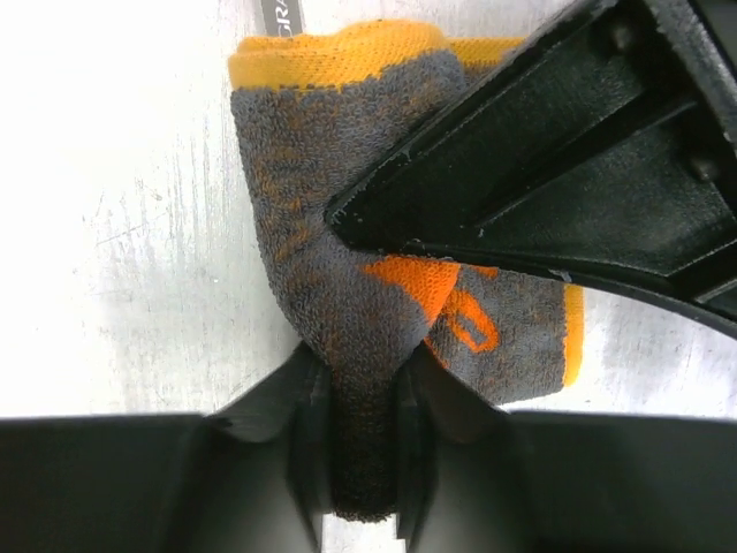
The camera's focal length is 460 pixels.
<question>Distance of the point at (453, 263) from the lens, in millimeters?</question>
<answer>118 millimeters.</answer>
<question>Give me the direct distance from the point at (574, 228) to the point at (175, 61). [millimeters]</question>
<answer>115 millimeters.</answer>
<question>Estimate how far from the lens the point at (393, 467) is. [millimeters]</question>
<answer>109 millimeters.</answer>
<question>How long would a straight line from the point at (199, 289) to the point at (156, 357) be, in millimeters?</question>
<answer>28 millimeters.</answer>
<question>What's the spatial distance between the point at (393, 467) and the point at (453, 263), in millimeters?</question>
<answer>53 millimeters.</answer>
